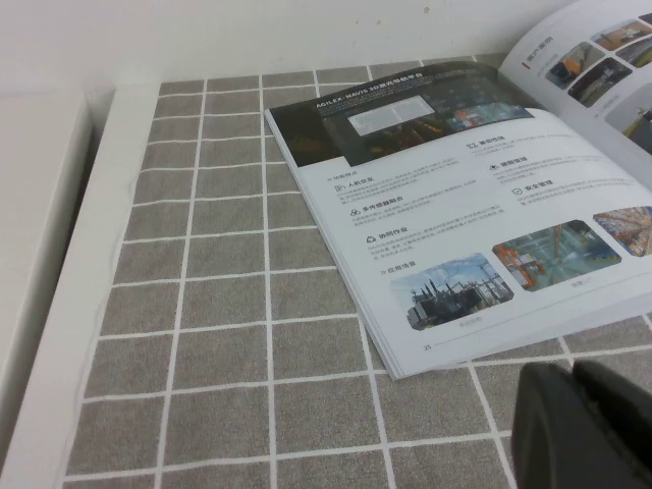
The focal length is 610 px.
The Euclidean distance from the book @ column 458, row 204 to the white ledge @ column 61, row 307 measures 9.6 in.
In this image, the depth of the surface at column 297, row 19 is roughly 20.9 in.
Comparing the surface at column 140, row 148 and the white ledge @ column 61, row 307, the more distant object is the surface at column 140, row 148.
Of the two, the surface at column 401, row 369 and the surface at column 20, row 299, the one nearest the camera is the surface at column 401, row 369.
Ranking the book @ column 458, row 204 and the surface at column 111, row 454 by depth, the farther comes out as the book @ column 458, row 204.
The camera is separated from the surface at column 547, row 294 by 12.8 in.
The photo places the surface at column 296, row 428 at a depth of 11.0 in.
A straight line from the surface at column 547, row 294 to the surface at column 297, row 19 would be 13.1 in long.
